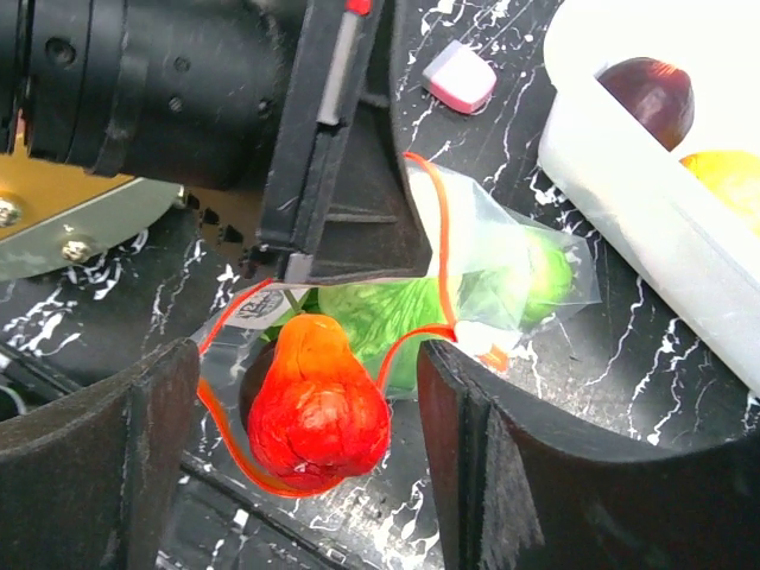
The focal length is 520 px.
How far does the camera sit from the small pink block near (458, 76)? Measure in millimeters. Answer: The distance from the camera to the small pink block near (458, 76) is 422 mm.
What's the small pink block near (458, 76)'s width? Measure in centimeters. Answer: Measured across, the small pink block near (458, 76) comes to 5.5 cm.
